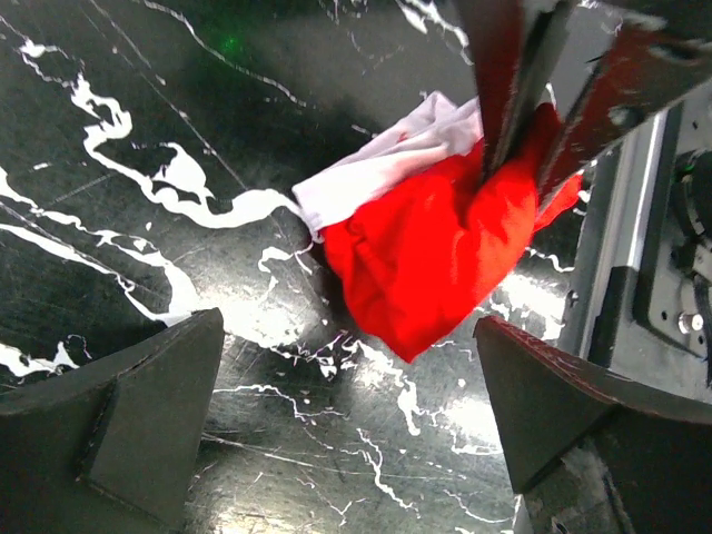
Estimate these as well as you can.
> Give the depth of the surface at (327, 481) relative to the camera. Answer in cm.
17.0 centimeters
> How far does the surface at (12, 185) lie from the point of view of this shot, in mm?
136 millimeters
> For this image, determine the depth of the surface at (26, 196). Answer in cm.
13.7 centimeters
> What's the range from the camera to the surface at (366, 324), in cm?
16.3 centimeters
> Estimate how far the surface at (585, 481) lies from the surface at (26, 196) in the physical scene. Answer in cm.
17.2 centimeters
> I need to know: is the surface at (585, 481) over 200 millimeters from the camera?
no
